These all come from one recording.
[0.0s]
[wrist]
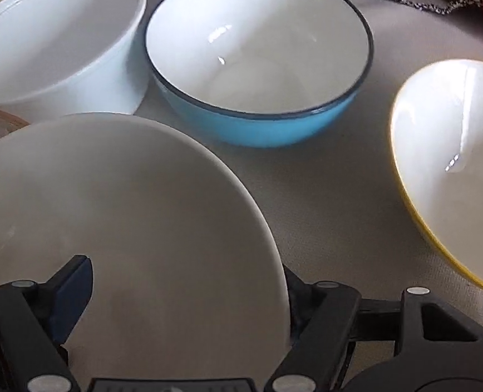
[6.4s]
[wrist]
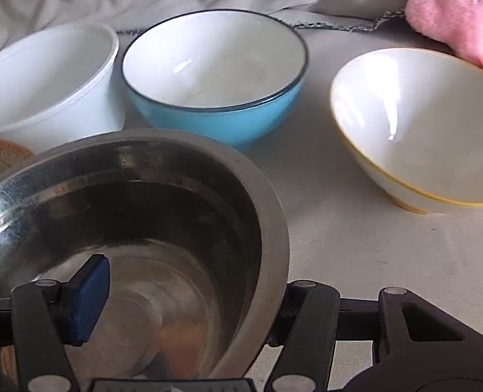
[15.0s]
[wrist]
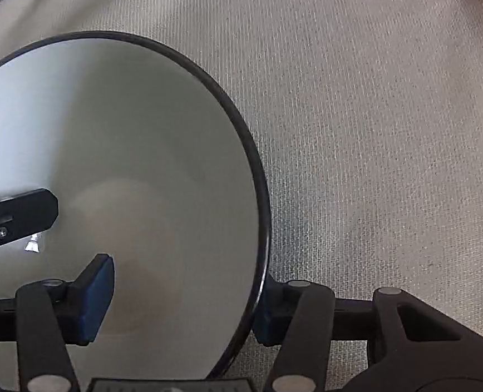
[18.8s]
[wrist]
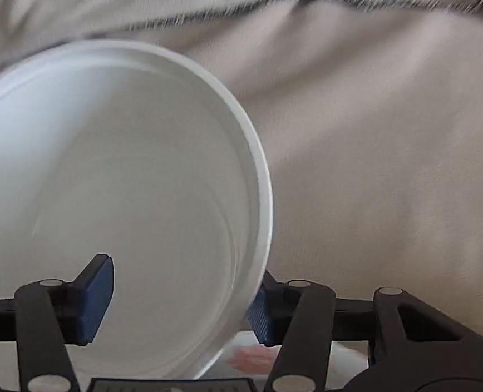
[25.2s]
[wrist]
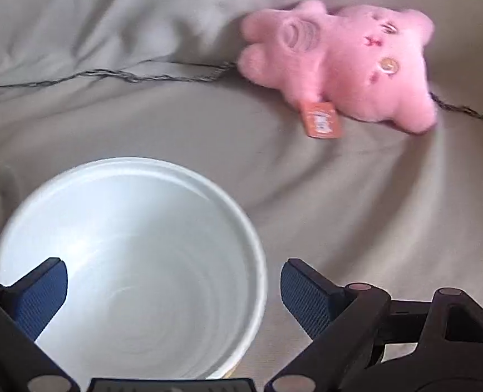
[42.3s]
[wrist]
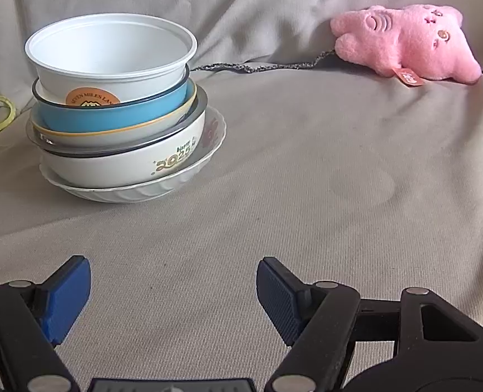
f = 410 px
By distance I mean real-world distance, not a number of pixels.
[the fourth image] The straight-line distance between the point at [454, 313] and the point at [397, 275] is 5 centimeters.
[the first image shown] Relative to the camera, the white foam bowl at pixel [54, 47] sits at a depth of 29 centimeters.
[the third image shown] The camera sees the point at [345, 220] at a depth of 17 centimeters.
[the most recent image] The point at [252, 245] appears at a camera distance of 32 centimeters.
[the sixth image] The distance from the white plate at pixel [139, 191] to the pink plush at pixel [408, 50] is 47 centimeters.
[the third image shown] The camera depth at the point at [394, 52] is 19 centimeters.
